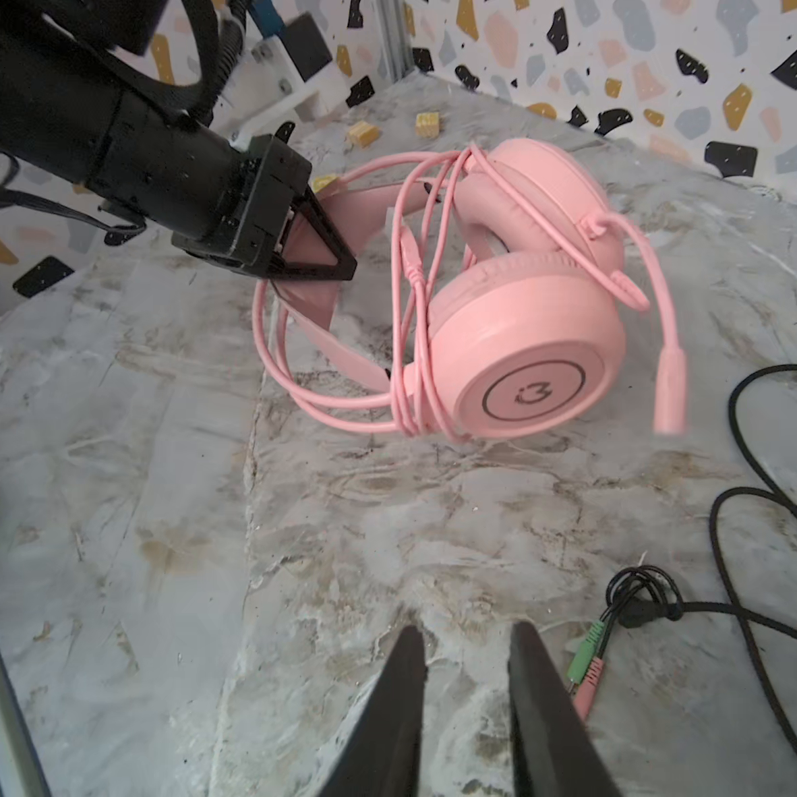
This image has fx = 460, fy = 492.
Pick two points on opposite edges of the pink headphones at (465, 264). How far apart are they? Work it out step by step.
True size ~ 14.8 cm
Opposite edges: (461, 150), (472, 435)
Apparent size = sqrt((472 - 461)**2 + (435 - 150)**2) = 285 px
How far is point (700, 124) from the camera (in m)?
0.514
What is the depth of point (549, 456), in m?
0.333
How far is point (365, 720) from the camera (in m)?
0.069
